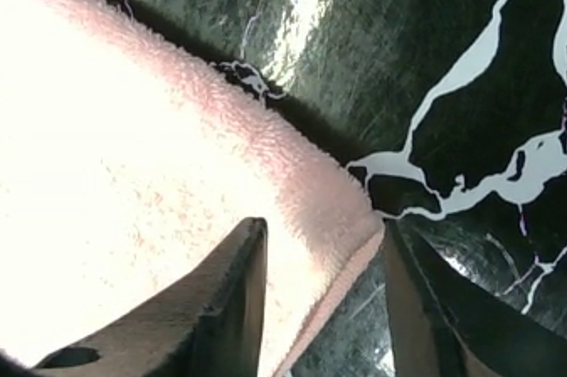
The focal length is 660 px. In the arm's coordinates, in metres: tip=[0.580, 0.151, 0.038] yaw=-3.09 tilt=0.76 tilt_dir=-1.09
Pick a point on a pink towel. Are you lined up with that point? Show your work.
Pink towel: pixel (15, 147)
Spot straight below the gripper: (352, 210)
Gap right in the image ≈ -0.114 m
Gap up in the image ≈ 0.010 m
Image right, in the arm's axes = (cos(yaw), sin(yaw)) = (cos(-3.09), sin(-3.09)) = (-0.999, -0.052)
Image up, in the arm's axes = (-sin(yaw), cos(yaw)) = (0.052, -0.999)
Move = gap right * image right + gap up * image up = -0.114 * (-0.999, -0.052) + 0.010 * (0.052, -0.999) = (0.114, -0.004) m
Goal = tip + move = (0.580, 0.151) + (0.114, -0.004) = (0.694, 0.147) m
Length of the move = sqrt(0.114^2 + (-0.004)^2) = 0.114 m
Lined up (within 0.02 m)? 0.114 >= 0.02, so no
